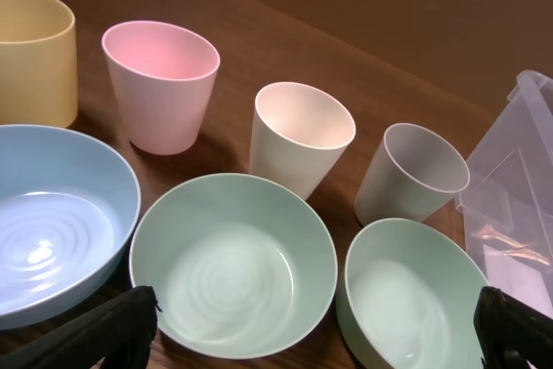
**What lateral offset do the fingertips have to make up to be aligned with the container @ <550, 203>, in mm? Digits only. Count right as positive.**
165

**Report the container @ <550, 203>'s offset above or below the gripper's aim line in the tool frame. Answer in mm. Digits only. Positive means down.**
43

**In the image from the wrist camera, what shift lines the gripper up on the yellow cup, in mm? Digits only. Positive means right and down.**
[-187, -34]

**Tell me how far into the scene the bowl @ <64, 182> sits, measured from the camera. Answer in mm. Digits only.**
222

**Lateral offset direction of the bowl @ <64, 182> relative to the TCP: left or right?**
left

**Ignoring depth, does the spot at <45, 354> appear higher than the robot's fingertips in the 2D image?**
no

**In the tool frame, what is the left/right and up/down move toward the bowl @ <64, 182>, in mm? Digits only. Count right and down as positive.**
[-172, 24]

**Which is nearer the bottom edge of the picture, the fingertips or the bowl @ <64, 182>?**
the fingertips

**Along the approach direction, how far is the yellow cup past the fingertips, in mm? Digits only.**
151

